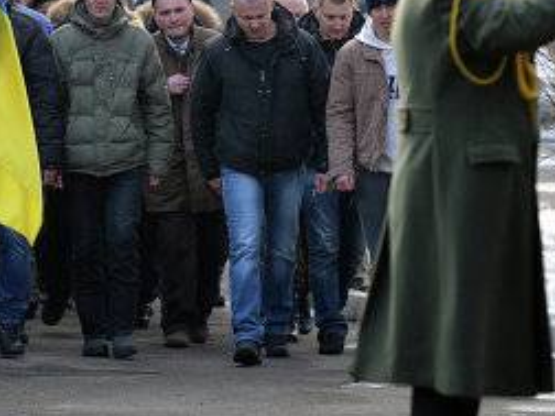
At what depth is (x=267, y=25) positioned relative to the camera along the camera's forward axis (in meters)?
16.8

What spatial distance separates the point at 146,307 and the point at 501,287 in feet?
30.9

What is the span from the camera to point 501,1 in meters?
9.20

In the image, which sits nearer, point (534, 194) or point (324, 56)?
point (534, 194)

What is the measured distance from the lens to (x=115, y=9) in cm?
1686

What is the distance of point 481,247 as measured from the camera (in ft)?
30.6

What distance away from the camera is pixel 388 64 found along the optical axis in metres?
17.3

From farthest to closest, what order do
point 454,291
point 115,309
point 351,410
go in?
point 115,309 → point 351,410 → point 454,291

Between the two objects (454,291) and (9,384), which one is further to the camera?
(9,384)

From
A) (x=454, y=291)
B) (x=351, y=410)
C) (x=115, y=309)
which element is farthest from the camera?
(x=115, y=309)

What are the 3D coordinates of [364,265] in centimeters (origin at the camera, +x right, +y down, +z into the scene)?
(51, 33, 2053)

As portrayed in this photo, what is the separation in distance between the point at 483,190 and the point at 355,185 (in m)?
7.90

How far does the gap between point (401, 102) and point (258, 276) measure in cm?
723

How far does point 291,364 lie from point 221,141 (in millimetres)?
1109

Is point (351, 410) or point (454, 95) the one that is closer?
point (454, 95)

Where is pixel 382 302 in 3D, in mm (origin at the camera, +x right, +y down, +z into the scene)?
(286, 259, 9595)

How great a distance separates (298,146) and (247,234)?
52cm

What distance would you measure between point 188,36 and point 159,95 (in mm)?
1161

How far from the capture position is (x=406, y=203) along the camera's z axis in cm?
945

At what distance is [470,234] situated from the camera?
9.33 meters

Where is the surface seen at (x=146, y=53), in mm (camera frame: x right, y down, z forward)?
(-624, -734, 16733)

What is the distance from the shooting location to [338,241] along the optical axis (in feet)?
58.1

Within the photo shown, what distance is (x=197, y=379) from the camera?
51.8 ft
